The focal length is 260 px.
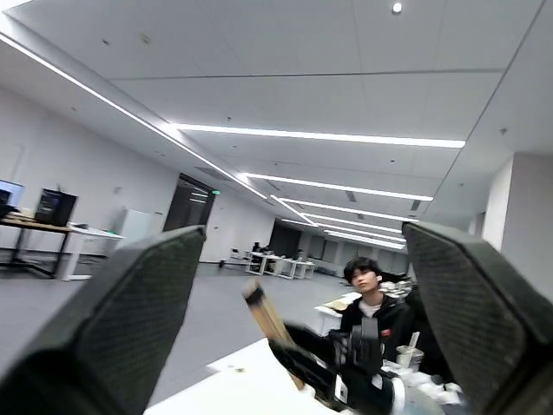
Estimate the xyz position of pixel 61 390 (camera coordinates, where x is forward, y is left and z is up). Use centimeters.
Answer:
(4.5, 3.8, -3.2)

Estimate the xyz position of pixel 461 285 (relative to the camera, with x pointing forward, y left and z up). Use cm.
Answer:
(6.1, -4.5, -1.9)

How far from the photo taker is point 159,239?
72mm

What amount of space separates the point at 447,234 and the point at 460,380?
0.036 meters

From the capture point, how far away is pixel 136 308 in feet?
0.195

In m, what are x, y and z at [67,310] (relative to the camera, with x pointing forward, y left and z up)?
(0.051, 0.040, -0.020)

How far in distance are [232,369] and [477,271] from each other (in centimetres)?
80.9

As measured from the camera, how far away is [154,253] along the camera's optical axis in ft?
0.216

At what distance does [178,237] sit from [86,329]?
33mm

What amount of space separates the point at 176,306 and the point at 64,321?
3.0 cm

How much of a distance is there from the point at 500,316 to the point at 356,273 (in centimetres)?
144.4

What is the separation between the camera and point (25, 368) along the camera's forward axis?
0.041m

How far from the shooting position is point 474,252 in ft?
0.202

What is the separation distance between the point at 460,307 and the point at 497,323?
0.037ft

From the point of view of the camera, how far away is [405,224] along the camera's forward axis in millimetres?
90

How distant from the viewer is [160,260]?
0.068 meters

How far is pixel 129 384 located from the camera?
57 millimetres

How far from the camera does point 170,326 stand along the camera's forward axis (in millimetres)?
72
